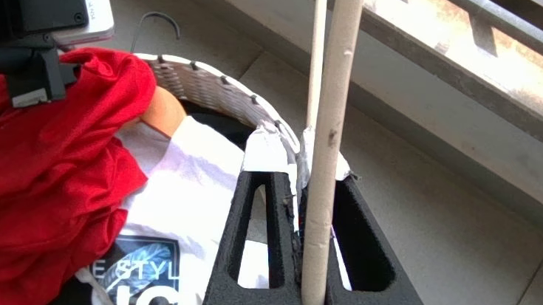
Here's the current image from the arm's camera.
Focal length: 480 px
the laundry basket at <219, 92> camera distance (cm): 53.7
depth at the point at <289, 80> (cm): 88.7
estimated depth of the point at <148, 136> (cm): 49.7
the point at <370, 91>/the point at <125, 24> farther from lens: point at <125, 24>
